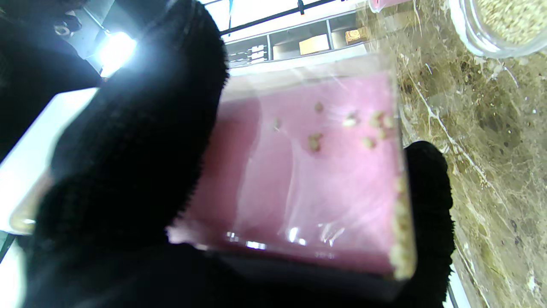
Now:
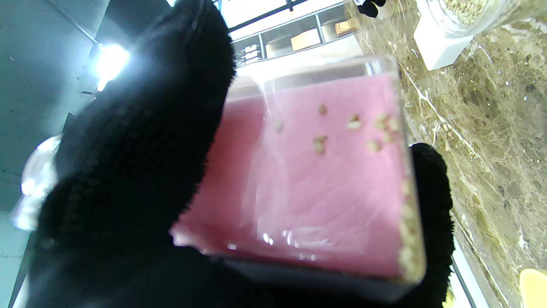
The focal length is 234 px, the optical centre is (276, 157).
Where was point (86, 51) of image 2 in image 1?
[92, 36]
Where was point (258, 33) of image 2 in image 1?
[266, 34]
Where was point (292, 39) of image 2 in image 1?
[300, 43]
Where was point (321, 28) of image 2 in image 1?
[330, 35]
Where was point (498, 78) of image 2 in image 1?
[523, 104]
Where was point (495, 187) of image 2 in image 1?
[507, 220]
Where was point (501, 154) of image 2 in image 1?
[517, 186]
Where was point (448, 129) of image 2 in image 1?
[459, 152]
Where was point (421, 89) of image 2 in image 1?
[432, 106]
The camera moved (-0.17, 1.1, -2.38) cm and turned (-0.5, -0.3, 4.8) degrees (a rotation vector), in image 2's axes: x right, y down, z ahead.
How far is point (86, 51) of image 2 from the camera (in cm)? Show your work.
Same point in image 1: (92, 36)
Lens distortion: small
With the camera's turn undone = (92, 36) rotated by (0.5, 0.3, -4.8) degrees = (84, 50)
Disparity in x = 84 - 86 = -2 px, too small to triangulate
Estimated depth ≈ 192.2 cm
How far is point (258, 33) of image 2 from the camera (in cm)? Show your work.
Same point in image 1: (266, 34)
Lens distortion: small
With the camera's turn undone = (266, 34) rotated by (0.5, 0.3, -4.8) degrees = (257, 33)
Disparity in x = 257 - 258 = -1 px, too small to triangulate
Estimated depth ≈ 102.9 cm
